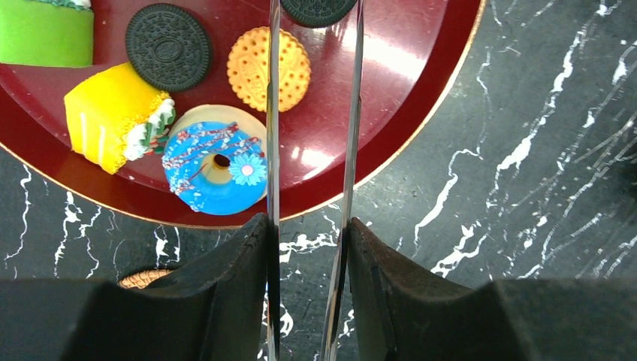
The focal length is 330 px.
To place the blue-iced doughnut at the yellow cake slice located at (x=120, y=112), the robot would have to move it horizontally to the left in the image.
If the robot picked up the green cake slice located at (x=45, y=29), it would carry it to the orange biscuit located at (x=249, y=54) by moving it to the right in the frame.
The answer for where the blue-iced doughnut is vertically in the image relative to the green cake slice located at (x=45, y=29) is down.
